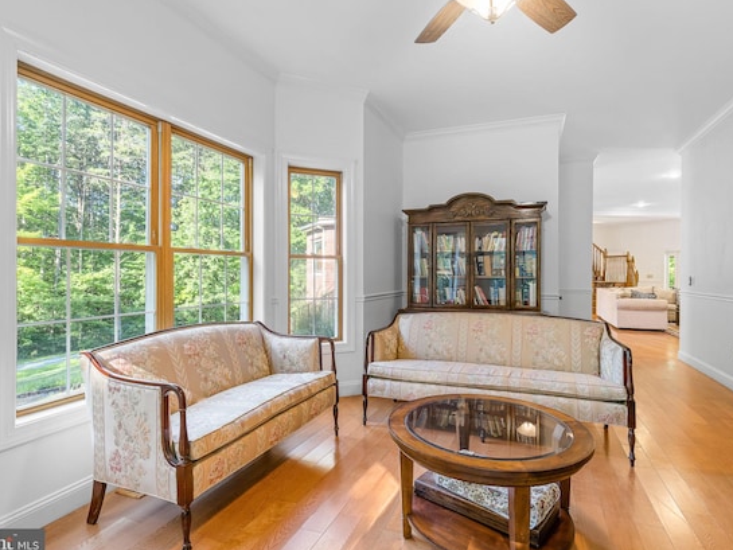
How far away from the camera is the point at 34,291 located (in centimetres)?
200

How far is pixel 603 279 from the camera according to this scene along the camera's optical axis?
1165 cm

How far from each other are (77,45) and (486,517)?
2927mm

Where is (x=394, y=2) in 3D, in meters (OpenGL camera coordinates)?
(0.17, 1.66, -2.43)

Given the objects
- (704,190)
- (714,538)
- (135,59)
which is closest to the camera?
(714,538)

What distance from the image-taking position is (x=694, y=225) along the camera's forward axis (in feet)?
15.3

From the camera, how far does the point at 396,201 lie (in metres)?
4.66

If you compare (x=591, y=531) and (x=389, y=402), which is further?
(x=389, y=402)

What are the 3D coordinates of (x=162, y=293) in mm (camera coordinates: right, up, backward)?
(-1313, -121, -2655)

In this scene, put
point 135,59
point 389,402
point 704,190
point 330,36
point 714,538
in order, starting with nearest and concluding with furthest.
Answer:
point 714,538
point 135,59
point 330,36
point 389,402
point 704,190

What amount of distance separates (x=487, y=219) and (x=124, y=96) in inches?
125

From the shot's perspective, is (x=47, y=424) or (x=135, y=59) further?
(x=135, y=59)

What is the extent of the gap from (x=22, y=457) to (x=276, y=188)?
2.41m

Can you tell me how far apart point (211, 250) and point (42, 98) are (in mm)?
1298

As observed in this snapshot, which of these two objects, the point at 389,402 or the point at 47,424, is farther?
the point at 389,402

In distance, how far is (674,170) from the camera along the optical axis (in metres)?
6.01

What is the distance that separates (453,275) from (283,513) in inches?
113

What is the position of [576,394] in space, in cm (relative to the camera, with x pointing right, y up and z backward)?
(135, -77, -255)

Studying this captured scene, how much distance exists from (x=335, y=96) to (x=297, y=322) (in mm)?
2102

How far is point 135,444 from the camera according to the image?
179 cm

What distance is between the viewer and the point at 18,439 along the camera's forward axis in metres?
1.83

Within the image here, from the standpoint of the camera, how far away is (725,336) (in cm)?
395

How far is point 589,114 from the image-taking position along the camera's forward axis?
410cm
